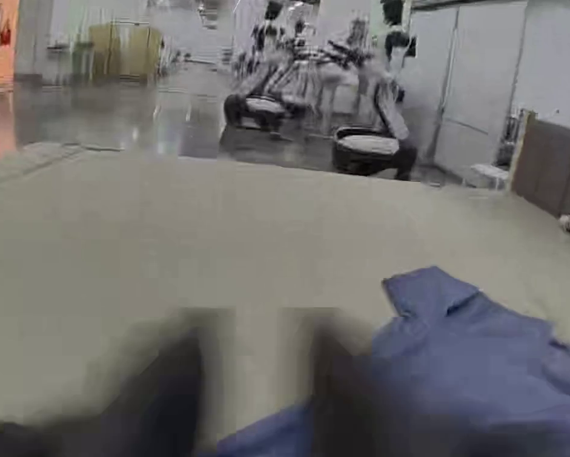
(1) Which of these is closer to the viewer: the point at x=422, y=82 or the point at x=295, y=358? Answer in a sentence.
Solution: The point at x=295, y=358 is closest.
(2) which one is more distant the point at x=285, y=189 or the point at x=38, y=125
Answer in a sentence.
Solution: The point at x=38, y=125, it's more distant.
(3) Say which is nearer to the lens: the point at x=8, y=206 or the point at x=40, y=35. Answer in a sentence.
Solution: That would be the point at x=8, y=206.
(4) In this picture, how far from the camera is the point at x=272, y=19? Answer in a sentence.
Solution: The camera is 11.4 feet from the point at x=272, y=19.
